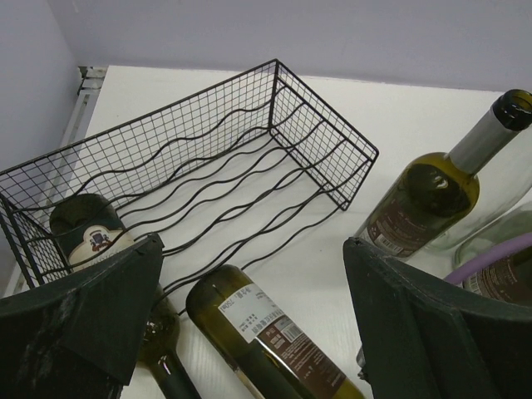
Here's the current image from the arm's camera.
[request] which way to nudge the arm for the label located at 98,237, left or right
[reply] left
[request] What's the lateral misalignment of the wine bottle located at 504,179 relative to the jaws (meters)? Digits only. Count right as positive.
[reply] +0.267
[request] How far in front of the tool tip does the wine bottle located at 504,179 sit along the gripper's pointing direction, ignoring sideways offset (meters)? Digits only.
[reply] 0.166
